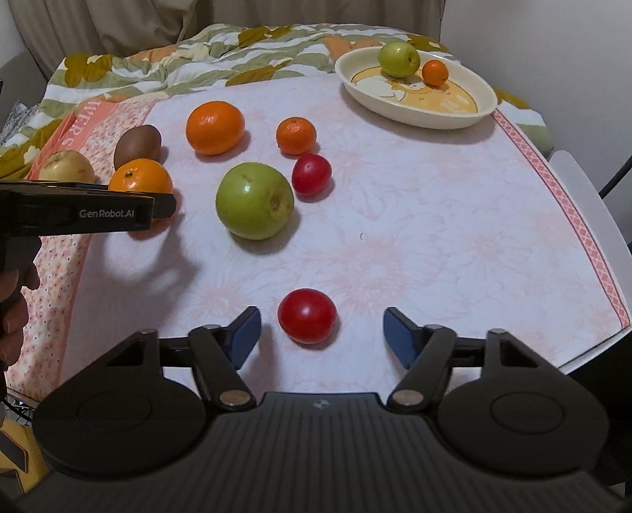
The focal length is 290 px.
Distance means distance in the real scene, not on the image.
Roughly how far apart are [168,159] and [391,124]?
23.6 cm

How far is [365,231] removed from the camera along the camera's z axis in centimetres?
21.4

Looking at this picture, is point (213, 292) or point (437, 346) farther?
point (213, 292)

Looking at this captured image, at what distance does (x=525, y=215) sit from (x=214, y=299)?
0.872 feet

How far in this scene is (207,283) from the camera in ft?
0.628

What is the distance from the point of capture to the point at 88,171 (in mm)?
232

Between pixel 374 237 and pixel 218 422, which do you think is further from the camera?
pixel 374 237

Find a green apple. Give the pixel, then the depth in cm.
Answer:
(398, 59), 31.3 cm

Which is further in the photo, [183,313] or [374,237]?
[374,237]

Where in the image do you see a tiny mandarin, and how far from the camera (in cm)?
[435, 73], 31.7 cm

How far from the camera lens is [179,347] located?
84 mm

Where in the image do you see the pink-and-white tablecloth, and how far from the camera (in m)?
(435, 217), 0.219 m

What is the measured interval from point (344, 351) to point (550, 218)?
228 millimetres

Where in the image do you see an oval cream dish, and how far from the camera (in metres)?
(395, 111), 0.259 metres

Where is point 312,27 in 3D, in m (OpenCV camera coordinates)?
(-0.030, -0.928, 1.026)

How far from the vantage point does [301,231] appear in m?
0.214

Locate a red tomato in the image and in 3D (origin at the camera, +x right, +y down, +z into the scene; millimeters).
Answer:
(307, 315), at (-6, 39, 155)

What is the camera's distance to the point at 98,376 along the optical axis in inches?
2.09

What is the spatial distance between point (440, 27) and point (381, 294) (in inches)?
58.75

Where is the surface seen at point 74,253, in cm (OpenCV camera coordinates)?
(-23.1, 1.1, 20.6)

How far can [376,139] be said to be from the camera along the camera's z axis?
0.899 feet

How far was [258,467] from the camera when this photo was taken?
0.123 feet
